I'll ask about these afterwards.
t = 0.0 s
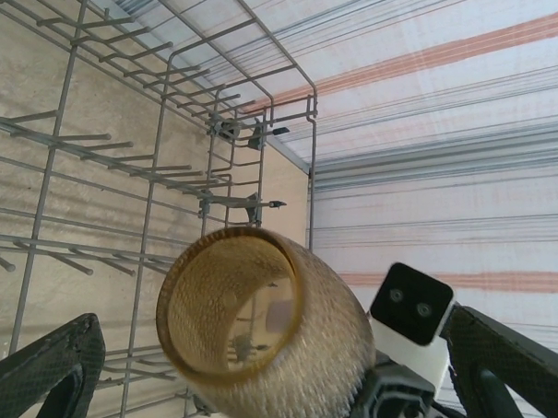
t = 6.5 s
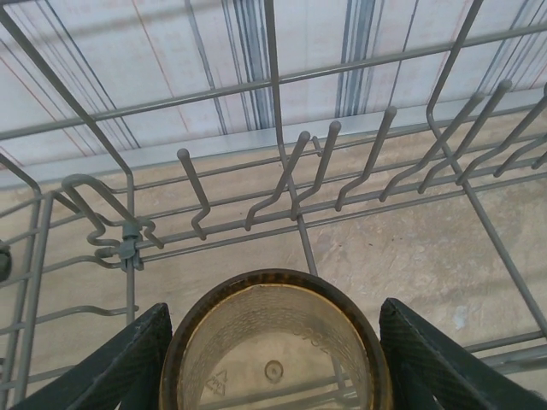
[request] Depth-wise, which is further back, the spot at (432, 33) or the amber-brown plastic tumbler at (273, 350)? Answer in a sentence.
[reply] For the spot at (432, 33) versus the amber-brown plastic tumbler at (273, 350), the deeper object is the spot at (432, 33).
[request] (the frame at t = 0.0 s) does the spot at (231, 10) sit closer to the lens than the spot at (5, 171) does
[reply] No.
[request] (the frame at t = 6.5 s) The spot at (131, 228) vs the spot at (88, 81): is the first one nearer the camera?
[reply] Yes.
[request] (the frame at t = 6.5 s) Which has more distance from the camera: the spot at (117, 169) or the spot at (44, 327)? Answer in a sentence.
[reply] Between the spot at (44, 327) and the spot at (117, 169), the one lying at greater depth is the spot at (117, 169).
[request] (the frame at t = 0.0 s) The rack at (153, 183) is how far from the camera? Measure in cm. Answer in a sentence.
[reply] Measured from the camera, the rack at (153, 183) is 42.5 centimeters away.
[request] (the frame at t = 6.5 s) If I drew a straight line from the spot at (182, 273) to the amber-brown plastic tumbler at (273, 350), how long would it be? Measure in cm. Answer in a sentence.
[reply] The distance separating the spot at (182, 273) and the amber-brown plastic tumbler at (273, 350) is roughly 8.4 centimeters.
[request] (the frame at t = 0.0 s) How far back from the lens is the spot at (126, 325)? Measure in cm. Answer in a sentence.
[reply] The spot at (126, 325) is at a depth of 39.3 centimeters.
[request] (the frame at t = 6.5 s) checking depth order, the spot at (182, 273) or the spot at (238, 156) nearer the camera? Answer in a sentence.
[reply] For the spot at (182, 273) versus the spot at (238, 156), closer to the camera is the spot at (182, 273).
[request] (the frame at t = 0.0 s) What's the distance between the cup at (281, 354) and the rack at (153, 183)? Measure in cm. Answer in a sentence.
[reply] The real-world distance between the cup at (281, 354) and the rack at (153, 183) is approximately 36.5 centimeters.
